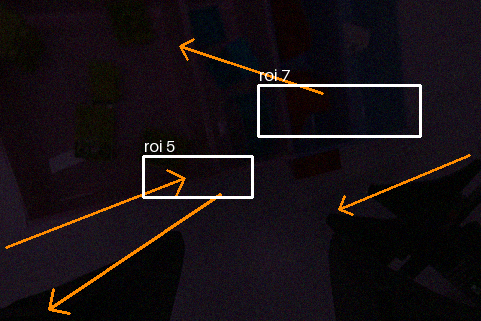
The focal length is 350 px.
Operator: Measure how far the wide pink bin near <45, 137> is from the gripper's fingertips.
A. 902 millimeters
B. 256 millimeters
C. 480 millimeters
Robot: B
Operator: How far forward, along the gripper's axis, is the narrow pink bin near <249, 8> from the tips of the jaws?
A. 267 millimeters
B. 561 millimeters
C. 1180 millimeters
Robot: A
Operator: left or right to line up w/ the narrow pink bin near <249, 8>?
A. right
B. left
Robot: B
